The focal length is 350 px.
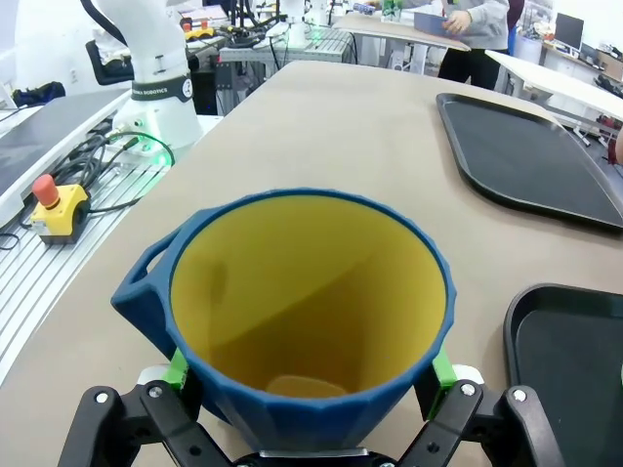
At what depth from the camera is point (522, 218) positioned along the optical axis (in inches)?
12.45

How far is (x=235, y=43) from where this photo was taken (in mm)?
1620

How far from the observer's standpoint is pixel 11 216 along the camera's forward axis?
472 mm

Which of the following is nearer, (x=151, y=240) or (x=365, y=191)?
(x=151, y=240)

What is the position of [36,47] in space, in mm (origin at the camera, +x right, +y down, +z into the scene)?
(-2194, -1509, 1893)

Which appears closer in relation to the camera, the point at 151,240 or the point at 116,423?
the point at 116,423

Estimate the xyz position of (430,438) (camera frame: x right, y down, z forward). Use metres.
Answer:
(0.029, 0.049, 0.071)

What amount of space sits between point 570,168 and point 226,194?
47.8 cm

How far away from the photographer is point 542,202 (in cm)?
33.7

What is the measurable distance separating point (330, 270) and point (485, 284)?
175 mm

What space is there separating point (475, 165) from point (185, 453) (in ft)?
1.354

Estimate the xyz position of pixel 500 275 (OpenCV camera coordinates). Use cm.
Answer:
(15.3, 3.3, 25.5)

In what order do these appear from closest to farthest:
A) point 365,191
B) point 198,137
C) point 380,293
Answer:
point 380,293 → point 365,191 → point 198,137

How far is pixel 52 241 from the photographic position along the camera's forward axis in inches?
17.82

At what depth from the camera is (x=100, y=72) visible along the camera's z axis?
196.1cm

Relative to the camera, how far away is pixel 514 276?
25.5cm

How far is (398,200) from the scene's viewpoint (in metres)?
0.326

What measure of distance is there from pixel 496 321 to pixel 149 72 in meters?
0.655

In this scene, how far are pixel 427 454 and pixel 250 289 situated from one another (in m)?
0.085

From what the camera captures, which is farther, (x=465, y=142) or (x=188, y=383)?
(x=465, y=142)

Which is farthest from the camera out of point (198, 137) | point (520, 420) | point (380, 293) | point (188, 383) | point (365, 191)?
point (198, 137)

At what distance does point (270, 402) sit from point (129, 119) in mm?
693

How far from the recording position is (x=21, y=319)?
349 millimetres
